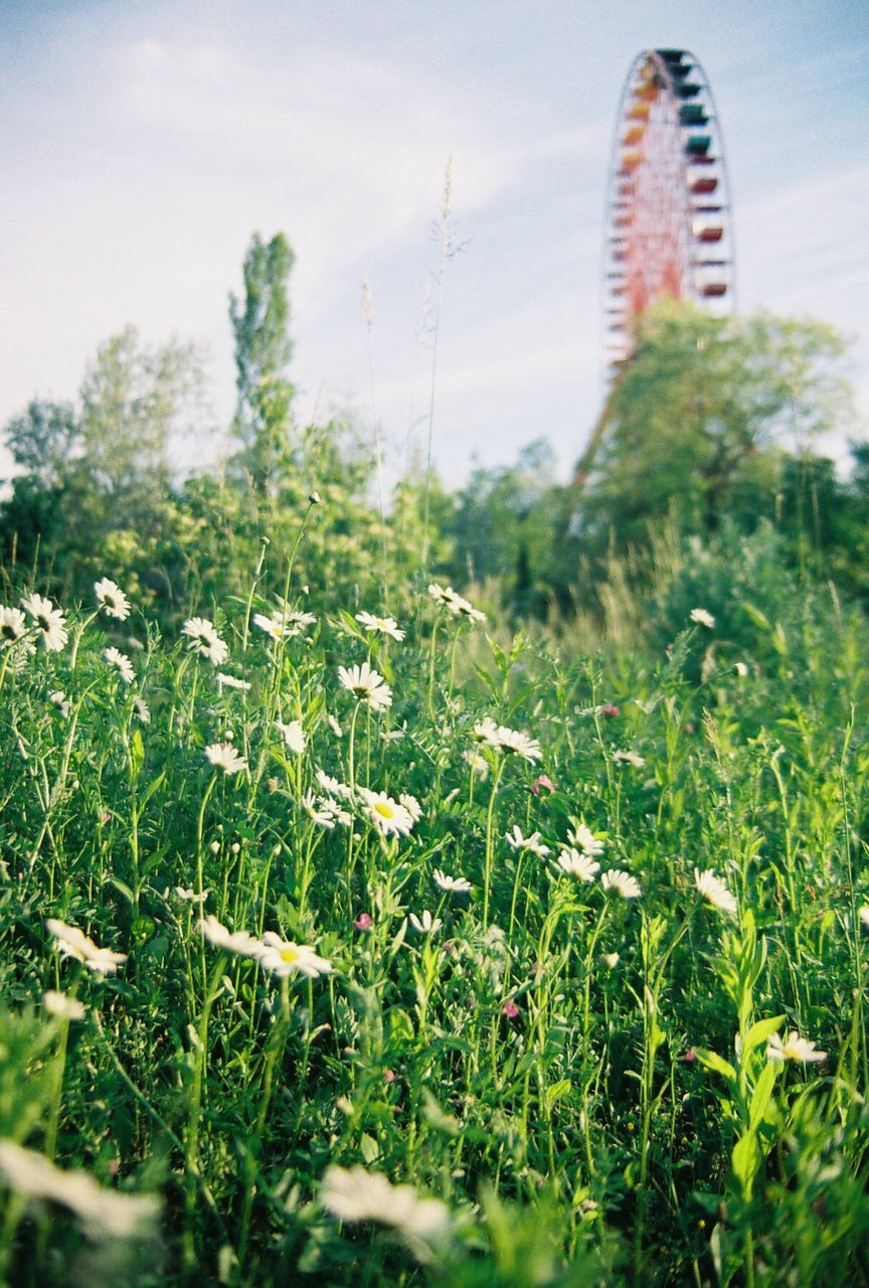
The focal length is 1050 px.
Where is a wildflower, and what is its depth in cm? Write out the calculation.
Pixel: (381, 1201)
Edges: (323, 1182), (449, 1223)
Span in pixels = √((449 - 323)² + (1223 - 1182)²) = 133 px
Real span ≈ 4.5 cm
Depth = focal length · real span / span in pixels = 1050 · 4.5 / 133 = 35.5 cm
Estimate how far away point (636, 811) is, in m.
0.523
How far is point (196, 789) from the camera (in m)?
0.478
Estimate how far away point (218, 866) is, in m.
0.461
